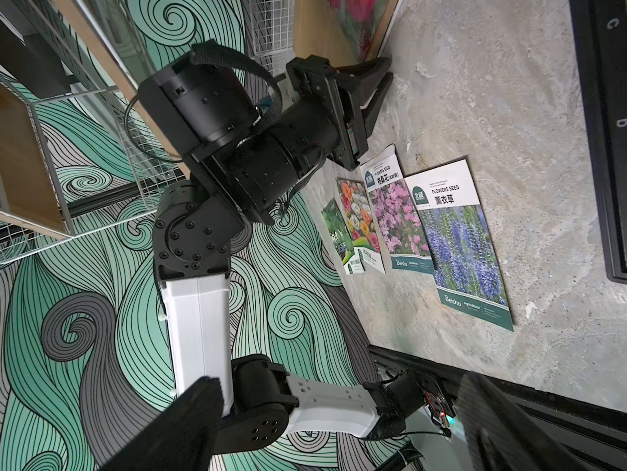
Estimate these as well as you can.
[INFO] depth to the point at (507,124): 0.197 m
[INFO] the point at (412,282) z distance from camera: 0.420 m
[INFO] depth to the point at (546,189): 0.189 m
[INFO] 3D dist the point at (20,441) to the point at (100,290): 0.330 m
